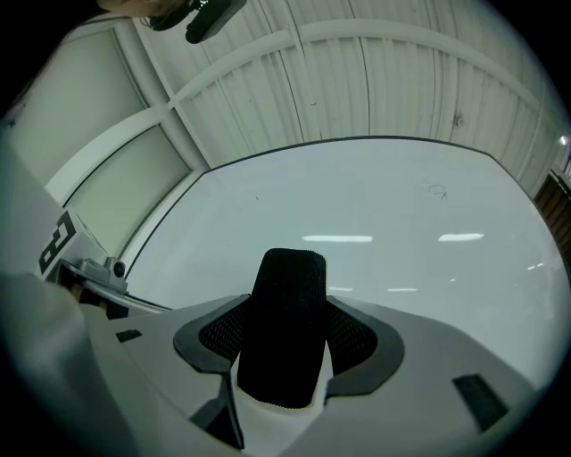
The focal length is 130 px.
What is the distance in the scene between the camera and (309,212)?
18.9 centimetres

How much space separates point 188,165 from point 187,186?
12.08 inches

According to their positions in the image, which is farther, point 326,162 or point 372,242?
point 326,162

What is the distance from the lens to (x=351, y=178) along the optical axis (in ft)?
0.698

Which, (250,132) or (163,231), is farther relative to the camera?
(250,132)

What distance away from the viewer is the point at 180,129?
1.152 metres

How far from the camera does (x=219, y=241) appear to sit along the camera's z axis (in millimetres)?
208

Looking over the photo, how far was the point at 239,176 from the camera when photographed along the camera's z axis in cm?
36.4

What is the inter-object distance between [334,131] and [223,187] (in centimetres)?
133.0

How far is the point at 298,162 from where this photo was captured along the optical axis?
30.9 centimetres

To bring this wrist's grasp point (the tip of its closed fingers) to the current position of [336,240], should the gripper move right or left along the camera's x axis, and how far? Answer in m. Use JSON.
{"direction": "right", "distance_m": 0.064}

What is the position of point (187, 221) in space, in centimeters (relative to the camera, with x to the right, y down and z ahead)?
(-25.2, -1.6, 29.9)

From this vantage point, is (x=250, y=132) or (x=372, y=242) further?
(x=250, y=132)

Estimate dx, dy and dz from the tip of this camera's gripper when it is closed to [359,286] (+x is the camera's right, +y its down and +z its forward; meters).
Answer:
(0.074, 0.001, 0.005)

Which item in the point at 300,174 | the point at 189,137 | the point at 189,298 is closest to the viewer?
the point at 189,298

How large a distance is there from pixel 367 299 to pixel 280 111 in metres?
1.562

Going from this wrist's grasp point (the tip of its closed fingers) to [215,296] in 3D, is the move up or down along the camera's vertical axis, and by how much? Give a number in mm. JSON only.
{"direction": "down", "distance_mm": 33}

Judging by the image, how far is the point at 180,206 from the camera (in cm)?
39.4

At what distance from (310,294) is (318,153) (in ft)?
1.095

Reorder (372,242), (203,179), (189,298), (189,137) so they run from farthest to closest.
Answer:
(189,137) → (203,179) → (189,298) → (372,242)

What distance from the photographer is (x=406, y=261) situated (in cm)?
10.8

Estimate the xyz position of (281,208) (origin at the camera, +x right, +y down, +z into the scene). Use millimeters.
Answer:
(-9, -31, 214)

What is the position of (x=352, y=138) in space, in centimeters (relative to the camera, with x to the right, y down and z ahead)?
(19.0, -25.7, 32.4)

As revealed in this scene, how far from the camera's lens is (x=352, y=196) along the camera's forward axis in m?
0.184

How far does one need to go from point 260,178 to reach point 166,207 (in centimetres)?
173.3

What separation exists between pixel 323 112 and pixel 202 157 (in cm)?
155.8

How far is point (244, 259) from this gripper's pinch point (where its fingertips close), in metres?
0.082
